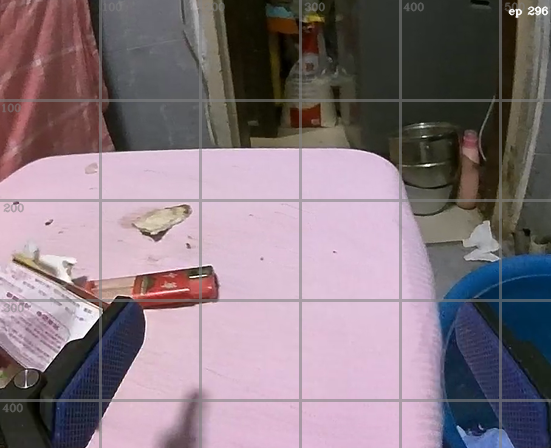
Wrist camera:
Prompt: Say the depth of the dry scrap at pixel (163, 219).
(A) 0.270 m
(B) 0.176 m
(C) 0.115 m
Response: A

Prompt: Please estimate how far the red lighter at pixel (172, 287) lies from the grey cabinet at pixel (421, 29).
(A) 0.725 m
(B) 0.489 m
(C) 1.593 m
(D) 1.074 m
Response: D

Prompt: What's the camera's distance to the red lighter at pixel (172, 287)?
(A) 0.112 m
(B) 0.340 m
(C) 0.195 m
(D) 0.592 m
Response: C

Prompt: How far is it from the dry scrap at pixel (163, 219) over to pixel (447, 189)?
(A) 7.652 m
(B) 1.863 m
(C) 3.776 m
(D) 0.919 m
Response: D

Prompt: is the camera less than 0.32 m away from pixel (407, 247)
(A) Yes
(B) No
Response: A

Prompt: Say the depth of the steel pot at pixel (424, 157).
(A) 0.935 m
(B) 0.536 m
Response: A

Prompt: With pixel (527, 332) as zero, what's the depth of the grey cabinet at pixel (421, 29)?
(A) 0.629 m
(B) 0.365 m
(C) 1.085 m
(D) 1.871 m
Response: A

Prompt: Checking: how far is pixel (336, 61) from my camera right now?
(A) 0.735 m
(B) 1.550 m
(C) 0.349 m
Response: B

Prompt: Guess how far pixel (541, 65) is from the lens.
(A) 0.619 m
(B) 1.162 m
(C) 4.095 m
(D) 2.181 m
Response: A

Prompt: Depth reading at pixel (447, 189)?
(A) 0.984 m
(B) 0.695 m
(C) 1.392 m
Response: A

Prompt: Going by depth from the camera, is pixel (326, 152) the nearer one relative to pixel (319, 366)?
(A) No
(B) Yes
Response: A

